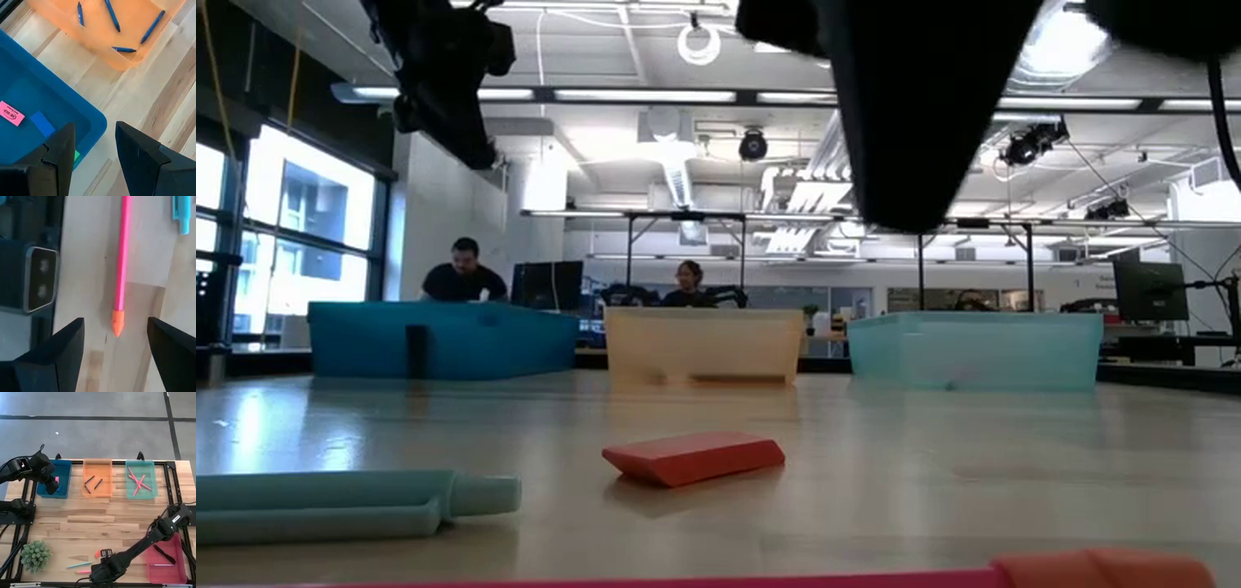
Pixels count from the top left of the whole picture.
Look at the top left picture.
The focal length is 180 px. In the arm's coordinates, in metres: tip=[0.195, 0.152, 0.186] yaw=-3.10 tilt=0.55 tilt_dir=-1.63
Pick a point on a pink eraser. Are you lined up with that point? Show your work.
Pink eraser: at (8, 113)
Going straight down, the gripper lands at: (81, 133)
Error right in the picture ≈ -0.122 m
Error up in the picture ≈ 0.032 m
Picture right, in the arm's axes = (cos(yaw), sin(yaw)) = (cos(-3.10), sin(-3.10)) = (-0.999, -0.042)
Picture up, in the arm's axes = (-sin(yaw), cos(yaw)) = (0.042, -0.999)
Move = error right × picture right + error up × picture up = -0.122 × (-0.999, -0.042) + 0.032 × (0.042, -0.999) = (0.123, -0.027) m
Target = tip + move = (0.195, 0.152) + (0.123, -0.027) = (0.318, 0.125) m
Length of the move = √(0.123² + (-0.027)²) = 0.126 m
Lined up (within 0.02 m)? 0.126 ≥ 0.02, so no
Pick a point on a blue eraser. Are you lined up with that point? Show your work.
Blue eraser: at (42, 123)
Going straight down, the gripper lands at: (81, 133)
Error right in the picture ≈ -0.066 m
Error up in the picture ≈ 0.017 m
Picture right, in the arm's axes = (cos(yaw), sin(yaw)) = (cos(-3.10), sin(-3.10)) = (-0.999, -0.042)
Picture up, in the arm's axes = (-sin(yaw), cos(yaw)) = (0.042, -0.999)
Move = error right × picture right + error up × picture up = -0.066 × (-0.999, -0.042) + 0.017 × (0.042, -0.999) = (0.067, -0.014) m
Target = tip + move = (0.195, 0.152) + (0.067, -0.014) = (0.262, 0.138) m
Length of the move = √(0.067² + (-0.014)²) = 0.068 m
Lined up (within 0.02 m)? 0.068 ≥ 0.02, so no
